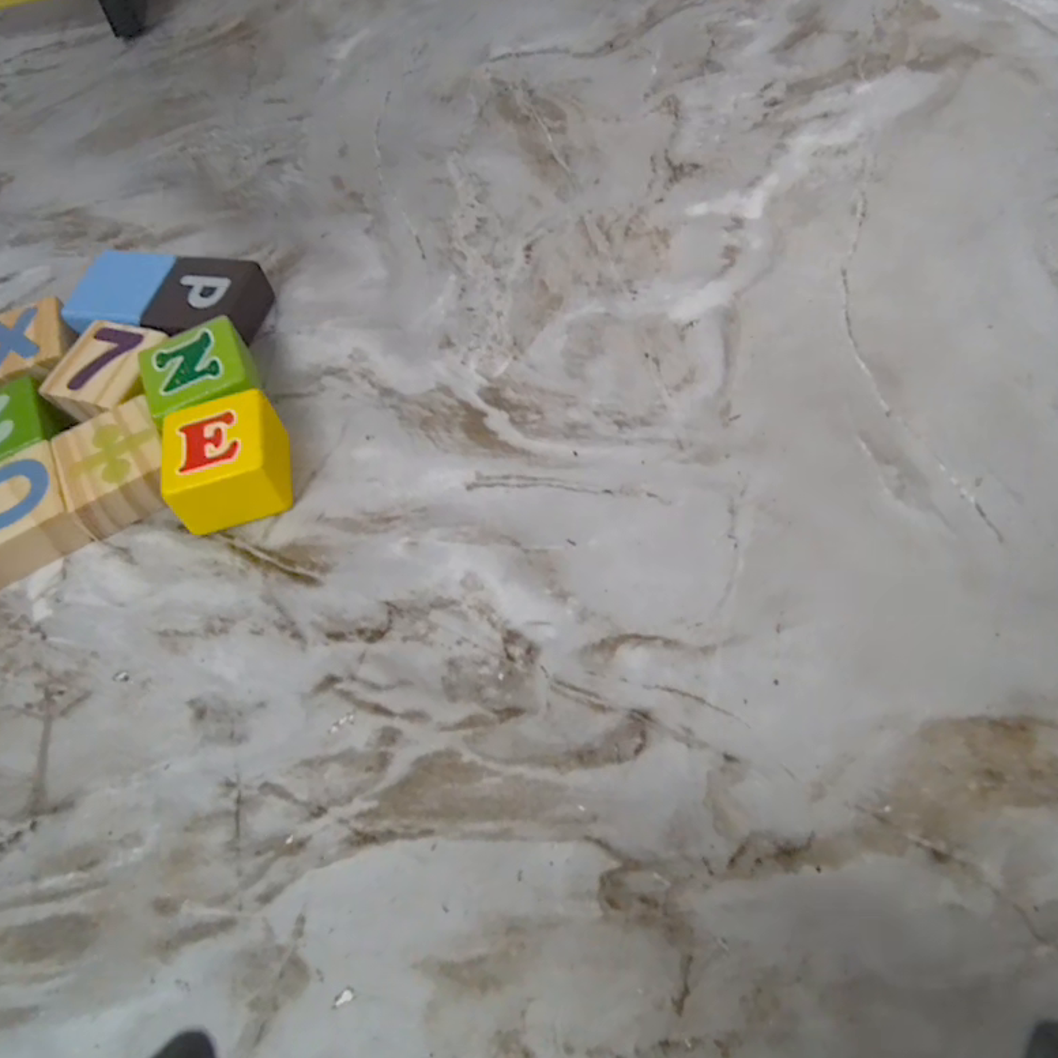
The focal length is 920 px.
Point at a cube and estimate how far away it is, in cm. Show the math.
Position in the image: (228, 482)
Edge pixels: (206, 403), (242, 523)
Apparent size = √((242 − 206)² + (523 − 403)²) = 125 px
Actual size ≈ 3.3 cm
Distance from the camera = focal length × actual size ÷ apparent size = 920 × 3.3 ÷ 125 = 24.3 cm
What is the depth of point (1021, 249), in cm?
27.7
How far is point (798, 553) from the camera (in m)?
0.231
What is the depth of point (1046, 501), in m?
0.230
